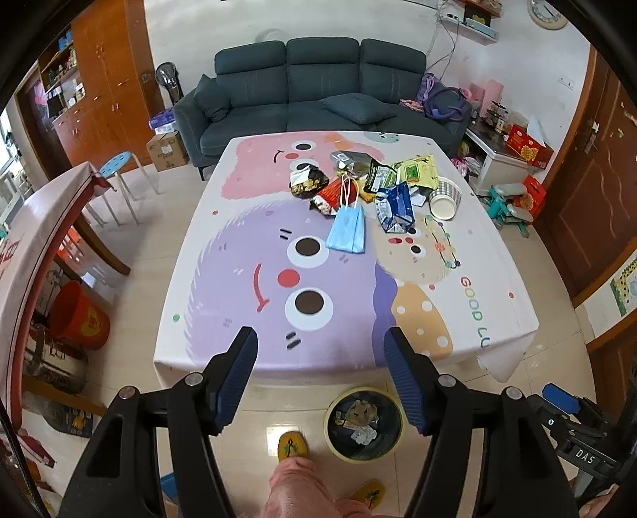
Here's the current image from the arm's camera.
Operator: Distance from camera to the tipped paper cup near column 444, row 199: does it exceed 90 cm? True or false?
Robot: false
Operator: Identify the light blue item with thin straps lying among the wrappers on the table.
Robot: It is a light blue face mask.
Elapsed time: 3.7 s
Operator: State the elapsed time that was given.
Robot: The elapsed time is 3.7 s.
Operator: In this picture, how far from the camera is the dark sofa near column 318, row 92?
Robot: approximately 156.0 cm
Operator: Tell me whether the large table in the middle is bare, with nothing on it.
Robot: No, the table has a printed cloth and several items on it.
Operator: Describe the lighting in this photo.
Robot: Bright and fairly even indoor lighting.
